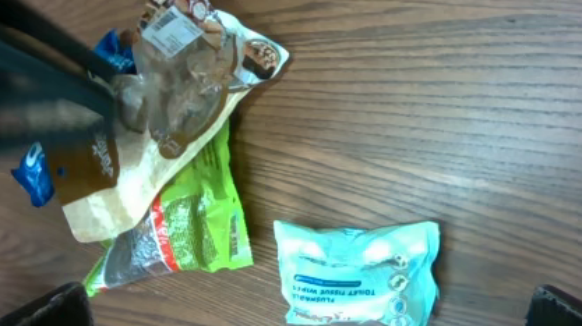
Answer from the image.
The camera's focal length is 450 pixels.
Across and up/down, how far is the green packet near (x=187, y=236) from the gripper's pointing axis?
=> left by 9.8 cm; down by 15.2 cm
